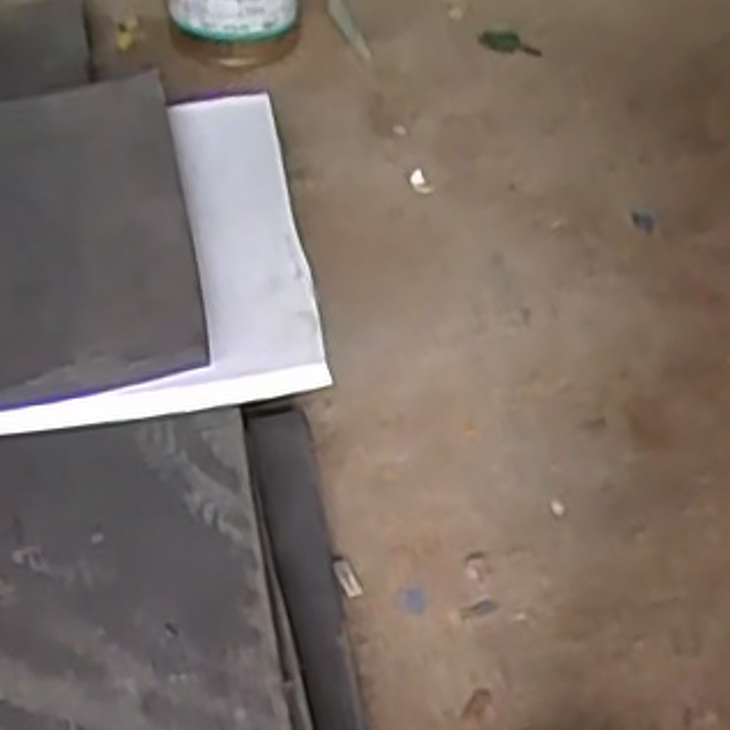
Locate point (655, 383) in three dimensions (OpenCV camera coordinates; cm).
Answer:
(16.6, 1.1, 73.7)

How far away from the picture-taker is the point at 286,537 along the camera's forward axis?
2.052 feet

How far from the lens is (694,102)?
3.337ft

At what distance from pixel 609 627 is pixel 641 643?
0.017 meters

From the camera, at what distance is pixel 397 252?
33.74 inches

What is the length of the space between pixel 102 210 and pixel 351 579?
225mm

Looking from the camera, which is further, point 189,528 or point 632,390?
point 632,390

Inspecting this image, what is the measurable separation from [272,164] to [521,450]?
20.8 centimetres

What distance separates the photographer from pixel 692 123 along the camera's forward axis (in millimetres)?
997

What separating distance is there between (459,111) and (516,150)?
0.246 feet

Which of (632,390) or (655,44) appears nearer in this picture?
(632,390)

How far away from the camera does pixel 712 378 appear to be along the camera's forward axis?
2.414ft

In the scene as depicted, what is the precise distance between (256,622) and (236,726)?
4.9 cm

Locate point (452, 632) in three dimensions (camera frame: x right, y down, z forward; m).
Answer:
(0.040, 0.123, 0.594)

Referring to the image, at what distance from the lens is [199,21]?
1.102 m

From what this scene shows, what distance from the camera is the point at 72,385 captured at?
0.553m

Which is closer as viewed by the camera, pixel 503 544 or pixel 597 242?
pixel 503 544

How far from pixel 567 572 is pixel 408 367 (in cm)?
17.8

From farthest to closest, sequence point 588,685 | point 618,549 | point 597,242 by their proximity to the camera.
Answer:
point 597,242 > point 618,549 > point 588,685

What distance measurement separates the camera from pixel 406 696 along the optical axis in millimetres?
565

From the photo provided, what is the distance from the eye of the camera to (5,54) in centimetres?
104.6

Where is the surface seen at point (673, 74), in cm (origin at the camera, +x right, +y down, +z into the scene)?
(25.1, -23.6, 104.9)

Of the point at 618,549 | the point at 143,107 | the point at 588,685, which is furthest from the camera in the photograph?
the point at 143,107
